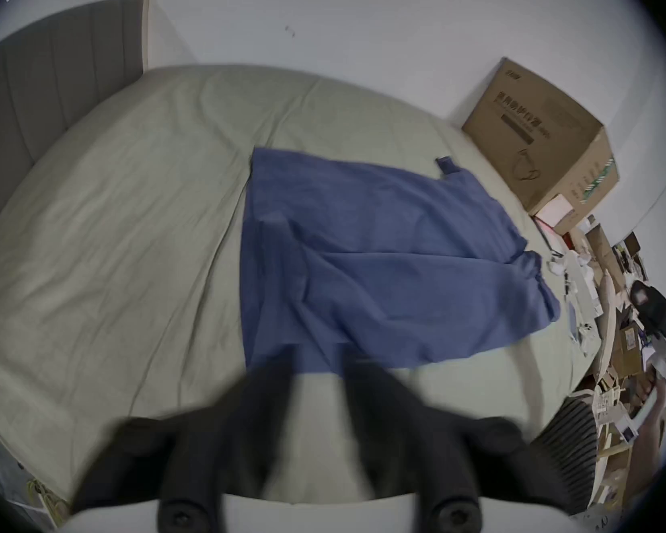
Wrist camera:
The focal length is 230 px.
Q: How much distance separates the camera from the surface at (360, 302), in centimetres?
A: 23.2 cm
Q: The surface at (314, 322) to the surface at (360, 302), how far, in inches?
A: 2.0 in
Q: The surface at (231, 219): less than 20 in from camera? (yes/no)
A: Yes
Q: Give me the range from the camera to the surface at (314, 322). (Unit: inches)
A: 8.4 in
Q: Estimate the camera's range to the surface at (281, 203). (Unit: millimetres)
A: 273 mm
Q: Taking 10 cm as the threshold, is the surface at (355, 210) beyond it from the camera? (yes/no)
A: Yes
